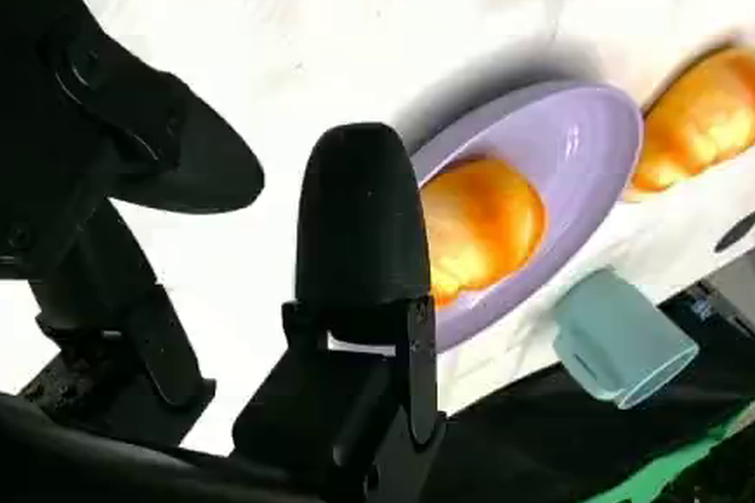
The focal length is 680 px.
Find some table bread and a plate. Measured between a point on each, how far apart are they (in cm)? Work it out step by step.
Table bread: at (710, 113), depth ≈ 36.8 cm
Plate: at (594, 139), depth ≈ 35.6 cm
Offset across the image ≈ 7.1 cm
Depth offset = 36.8 - 35.6 = 1.2 cm
Straight-line distance = √(offset across the image² + depth offset²) = √(7.1² + 1.2²) = 7.2 cm
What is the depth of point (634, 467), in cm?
103.2
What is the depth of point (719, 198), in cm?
57.5
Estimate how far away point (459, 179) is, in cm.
31.1
